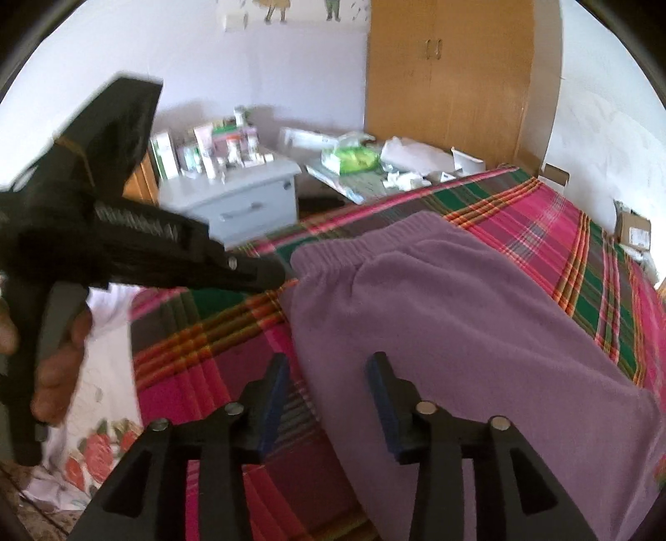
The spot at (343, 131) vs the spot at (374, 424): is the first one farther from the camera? yes
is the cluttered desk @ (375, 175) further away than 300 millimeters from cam yes
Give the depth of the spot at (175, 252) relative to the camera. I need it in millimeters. ~80 millimeters
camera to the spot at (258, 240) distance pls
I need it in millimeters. ~214 millimeters
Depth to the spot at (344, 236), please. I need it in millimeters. ~216 millimeters
